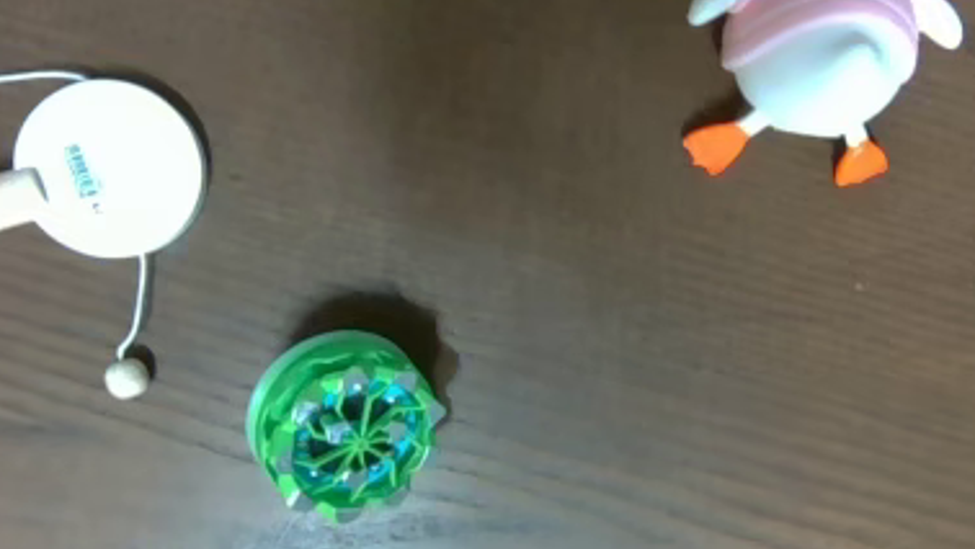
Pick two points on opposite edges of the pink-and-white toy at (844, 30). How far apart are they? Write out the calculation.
True span: about 6.8 cm
Edge pixels: (725, 28), (960, 33)
Span in pixels = sqrt((960 - 725)^2 + (33 - 28)^2) = 235 px
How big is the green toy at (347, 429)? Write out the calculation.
True span: about 5.3 cm
Edge pixels: (291, 348), (396, 501)
Span in pixels = sqrt((396 - 291)^2 + (501 - 348)^2) = 186 px
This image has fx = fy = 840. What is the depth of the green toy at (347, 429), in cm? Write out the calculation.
Distance = focal length * true span / span in pixels = 840 * 5.3 / 186 = 23.9 cm
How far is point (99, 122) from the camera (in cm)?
23.7
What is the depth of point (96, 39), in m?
0.241
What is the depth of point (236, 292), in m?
0.255
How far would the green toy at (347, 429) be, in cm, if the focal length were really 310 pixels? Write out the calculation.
Distance = focal length * true span / span in pixels = 310 * 5.3 / 186 = 8.8 cm
